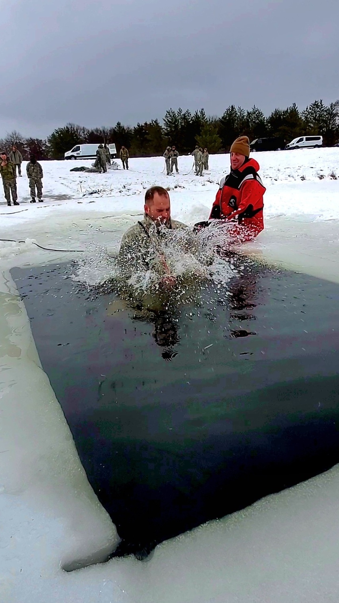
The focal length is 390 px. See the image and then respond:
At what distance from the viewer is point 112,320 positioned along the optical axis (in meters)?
3.20

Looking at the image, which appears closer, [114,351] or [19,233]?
[114,351]

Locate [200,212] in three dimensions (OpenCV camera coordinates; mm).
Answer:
(748, -2146, 9406)

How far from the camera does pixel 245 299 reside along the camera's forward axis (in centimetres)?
356

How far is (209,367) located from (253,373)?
26cm

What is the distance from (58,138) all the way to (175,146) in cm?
1346

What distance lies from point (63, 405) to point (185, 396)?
2.21 ft

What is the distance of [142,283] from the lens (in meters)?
3.99

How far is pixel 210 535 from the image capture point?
4.75 feet

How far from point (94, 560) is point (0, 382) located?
1.52 m

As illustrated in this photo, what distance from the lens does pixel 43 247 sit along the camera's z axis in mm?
6985

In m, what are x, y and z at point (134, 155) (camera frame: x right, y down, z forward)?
(-4.29, -18.17, 48.90)

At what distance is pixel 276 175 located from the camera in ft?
71.7

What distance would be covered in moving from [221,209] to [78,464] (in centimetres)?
474

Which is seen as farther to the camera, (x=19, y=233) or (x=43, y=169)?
(x=43, y=169)

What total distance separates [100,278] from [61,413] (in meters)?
2.53

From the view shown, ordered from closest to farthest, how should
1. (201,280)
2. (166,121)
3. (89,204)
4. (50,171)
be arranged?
(201,280) → (89,204) → (50,171) → (166,121)

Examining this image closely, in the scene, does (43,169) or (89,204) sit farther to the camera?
(43,169)

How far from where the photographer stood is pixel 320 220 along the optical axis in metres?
8.42

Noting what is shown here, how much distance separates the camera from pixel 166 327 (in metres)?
3.00

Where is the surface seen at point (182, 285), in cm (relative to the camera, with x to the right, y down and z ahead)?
(14, -16, 395)

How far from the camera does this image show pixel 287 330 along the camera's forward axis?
2802 mm

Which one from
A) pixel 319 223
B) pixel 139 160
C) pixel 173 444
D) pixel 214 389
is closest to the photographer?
pixel 173 444
